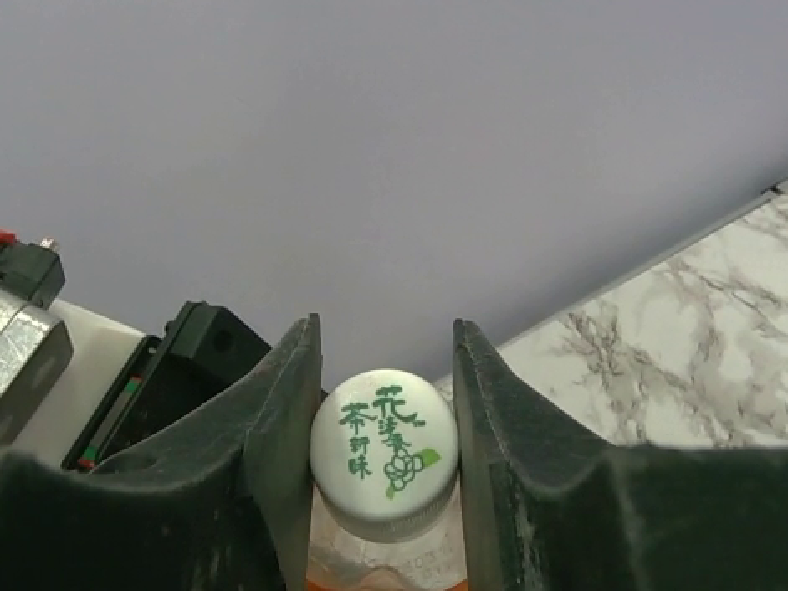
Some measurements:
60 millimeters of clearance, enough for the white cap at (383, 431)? Yes
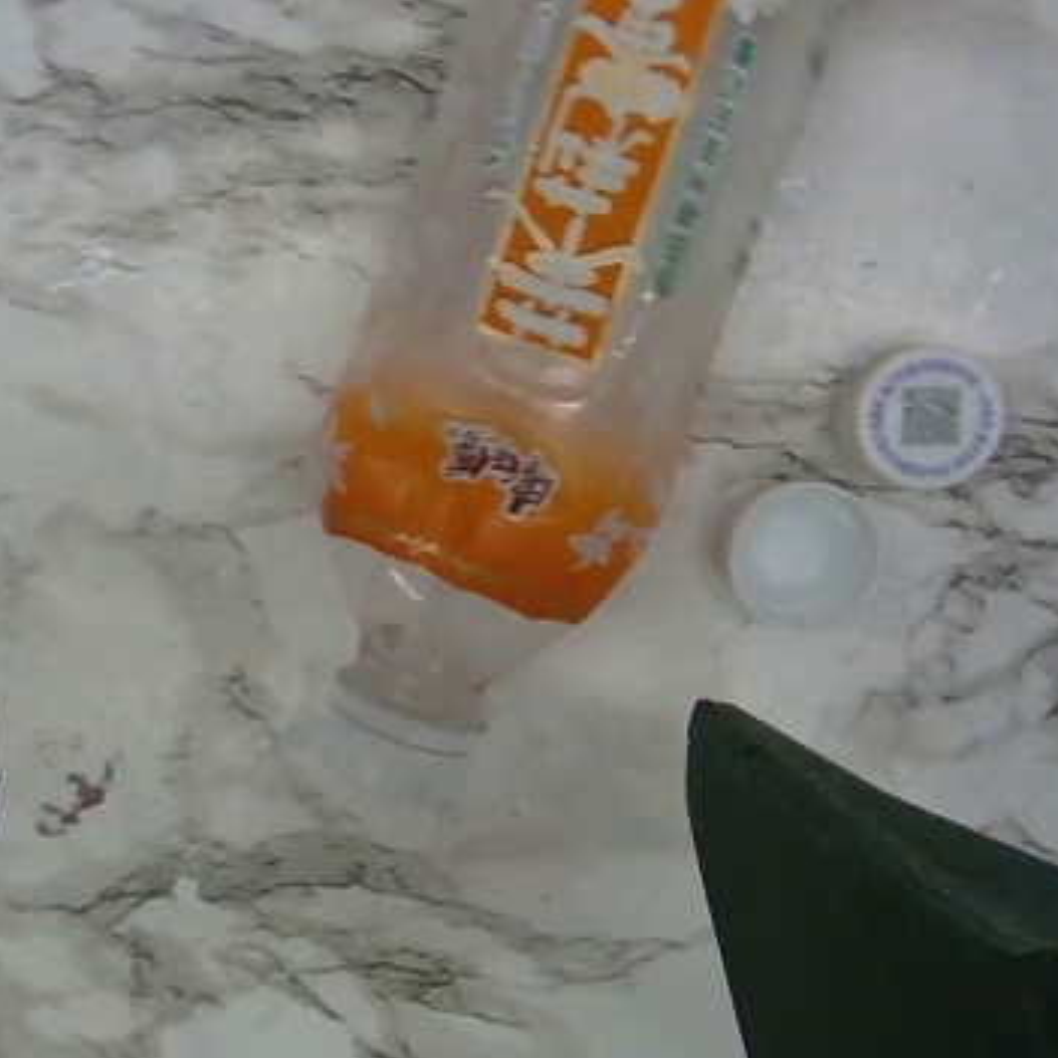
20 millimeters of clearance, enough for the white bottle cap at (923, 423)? No
